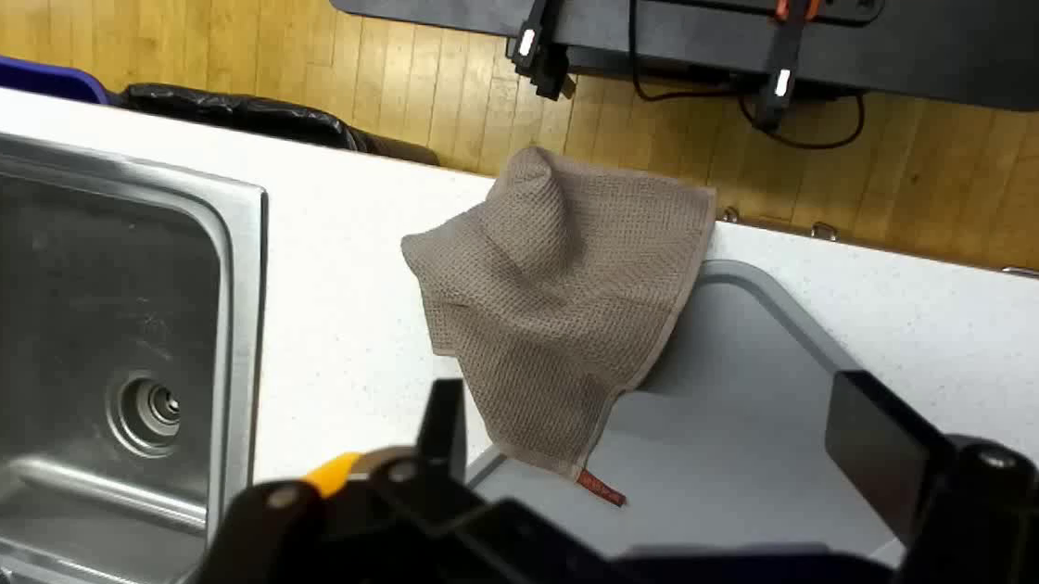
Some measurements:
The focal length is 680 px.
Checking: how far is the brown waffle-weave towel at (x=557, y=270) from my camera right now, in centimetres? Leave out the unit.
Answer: 53
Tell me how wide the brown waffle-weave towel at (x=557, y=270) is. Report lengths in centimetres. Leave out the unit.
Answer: 22
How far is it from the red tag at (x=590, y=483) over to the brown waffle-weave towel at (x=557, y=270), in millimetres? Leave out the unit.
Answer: 196
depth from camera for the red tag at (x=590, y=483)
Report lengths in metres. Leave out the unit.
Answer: 0.60
